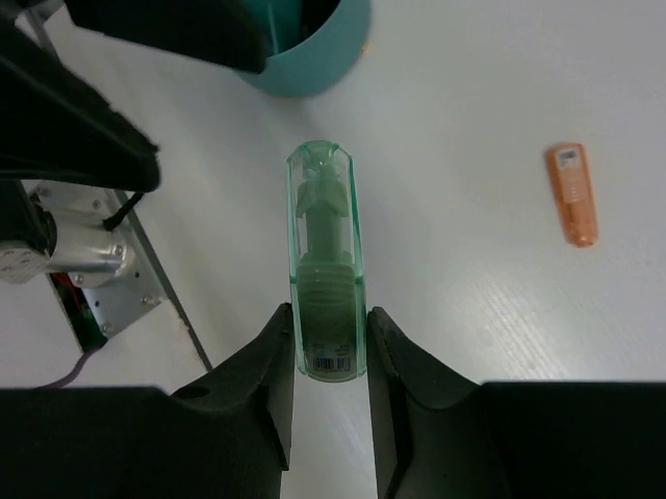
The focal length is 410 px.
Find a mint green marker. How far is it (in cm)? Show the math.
Pixel: (328, 265)
Edges: (317, 140), (334, 383)
Size in pixels = sqrt((334 - 317)^2 + (383 - 140)^2) = 244 px
Physical size ≈ 8.0 cm
Depth = focal length * physical size / size in pixels = 410 * 8.0 / 244 = 13.4 cm
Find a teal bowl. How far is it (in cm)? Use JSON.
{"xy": [317, 52], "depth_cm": 31.9}
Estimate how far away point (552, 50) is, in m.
0.34
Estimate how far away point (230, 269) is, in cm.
41.2
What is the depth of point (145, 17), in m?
0.14
